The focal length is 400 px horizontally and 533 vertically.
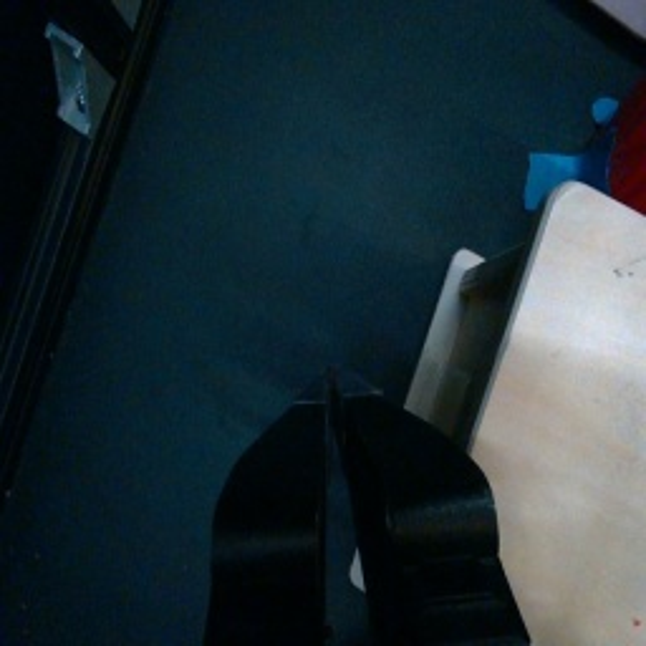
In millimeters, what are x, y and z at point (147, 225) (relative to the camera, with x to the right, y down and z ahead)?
(-125, -53, 280)

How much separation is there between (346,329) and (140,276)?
0.493 feet

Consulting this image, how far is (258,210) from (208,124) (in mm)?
58

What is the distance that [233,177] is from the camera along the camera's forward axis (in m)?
0.278

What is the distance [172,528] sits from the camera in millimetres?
281

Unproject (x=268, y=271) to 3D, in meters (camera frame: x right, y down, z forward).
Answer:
(-0.038, -0.028, 0.278)

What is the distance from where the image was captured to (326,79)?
0.904 ft

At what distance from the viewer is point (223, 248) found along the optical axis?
0.278 meters

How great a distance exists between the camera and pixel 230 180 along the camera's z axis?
0.912ft

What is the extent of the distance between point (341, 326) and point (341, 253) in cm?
3.8

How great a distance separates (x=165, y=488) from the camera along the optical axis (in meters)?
0.281

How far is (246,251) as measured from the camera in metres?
0.278

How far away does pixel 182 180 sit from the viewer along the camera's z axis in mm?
279

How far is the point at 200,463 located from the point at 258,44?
0.742ft

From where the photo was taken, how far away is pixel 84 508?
28.4cm

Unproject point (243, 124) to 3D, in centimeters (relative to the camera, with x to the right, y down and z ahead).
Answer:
(-5.6, -10.5, 27.7)

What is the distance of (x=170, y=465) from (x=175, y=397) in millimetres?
37

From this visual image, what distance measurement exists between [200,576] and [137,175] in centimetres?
22.0
